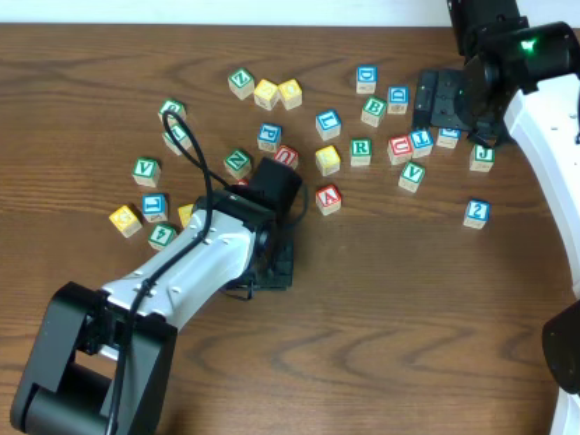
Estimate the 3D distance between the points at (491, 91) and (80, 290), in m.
0.374
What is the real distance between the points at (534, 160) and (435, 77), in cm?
23.5
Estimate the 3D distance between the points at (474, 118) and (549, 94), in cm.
15.3
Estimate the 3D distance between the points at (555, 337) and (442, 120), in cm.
29.1
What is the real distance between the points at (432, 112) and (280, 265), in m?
0.265
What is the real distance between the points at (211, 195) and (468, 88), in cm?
27.9
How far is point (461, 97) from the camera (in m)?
0.674
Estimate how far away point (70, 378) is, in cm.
47.5
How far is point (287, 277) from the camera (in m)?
0.809
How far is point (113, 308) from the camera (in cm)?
47.2
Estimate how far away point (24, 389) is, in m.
0.462
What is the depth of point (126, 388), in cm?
44.9
